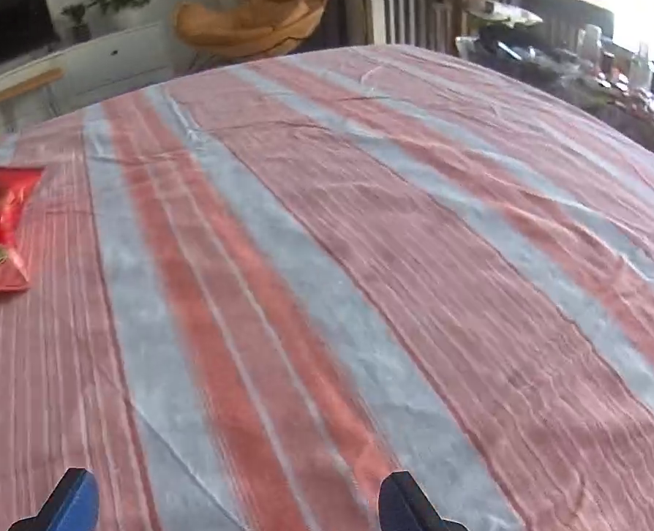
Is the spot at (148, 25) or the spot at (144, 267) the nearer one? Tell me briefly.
The spot at (144, 267) is closest.

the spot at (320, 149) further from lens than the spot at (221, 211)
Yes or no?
Yes

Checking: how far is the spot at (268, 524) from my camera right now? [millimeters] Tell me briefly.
I'd estimate 122 millimetres.

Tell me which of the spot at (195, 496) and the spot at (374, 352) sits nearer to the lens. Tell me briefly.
the spot at (195, 496)

